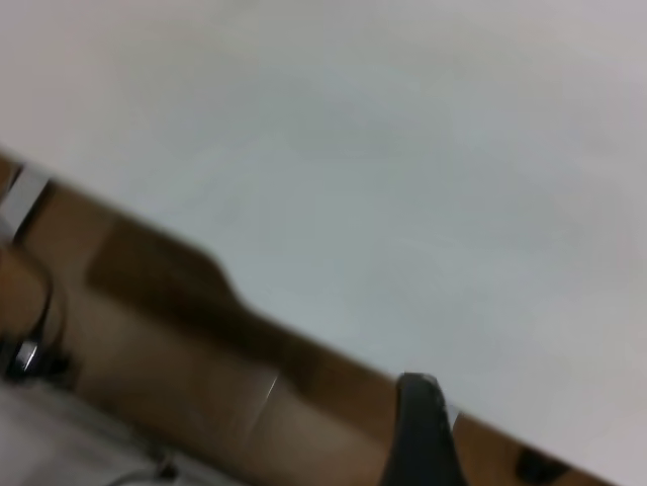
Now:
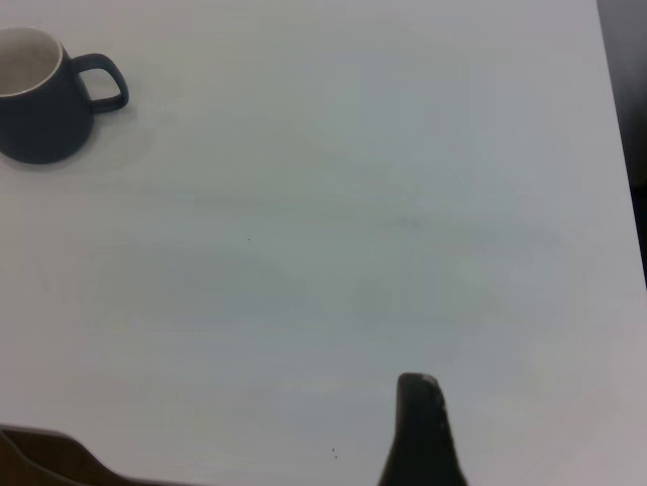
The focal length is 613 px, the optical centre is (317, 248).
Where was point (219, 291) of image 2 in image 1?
[382, 166]
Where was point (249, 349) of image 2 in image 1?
[395, 232]
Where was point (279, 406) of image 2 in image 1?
[409, 295]
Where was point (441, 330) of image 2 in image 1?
[597, 273]
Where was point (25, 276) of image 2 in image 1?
[206, 99]
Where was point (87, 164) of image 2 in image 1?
out of view
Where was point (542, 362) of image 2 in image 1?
out of view
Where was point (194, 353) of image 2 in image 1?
[342, 220]
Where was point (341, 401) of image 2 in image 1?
[470, 310]
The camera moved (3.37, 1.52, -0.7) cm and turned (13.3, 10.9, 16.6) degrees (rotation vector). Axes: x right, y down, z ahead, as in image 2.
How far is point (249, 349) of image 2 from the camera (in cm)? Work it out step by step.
In image 1: (395, 232)
Lens distortion: small
Without the rotation = (395, 232) rotated by (-13.3, -10.9, -16.6) degrees = (292, 369)
Parallax in x = 292 − 249 = 43 px
Pixels from centre = 292 − 317 = -25 px
Depth = (focal length × move right − pixels from centre × move ahead) / parallax = (613 × 3.37 − (-25) × (-0.7)) / 43 = (2065.81 − 17.5) / 43 = 2048.31 / 43 = 47.6 cm
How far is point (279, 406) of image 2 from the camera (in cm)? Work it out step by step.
In image 1: (409, 295)
Lens distortion: small
Without the rotation = (409, 295) rotated by (-13.3, -10.9, -16.6) degrees = (325, 428)
Parallax in x = 325 − 279 = 46 px
Pixels from centre = 325 − 317 = 8 px
Depth = (focal length × move right − pixels from centre × move ahead) / parallax = (613 × 3.37 − 8 × (-0.7)) / 46 = (2065.81 − (-5.6)) / 46 = 2071.41 / 46 = 45.0 cm
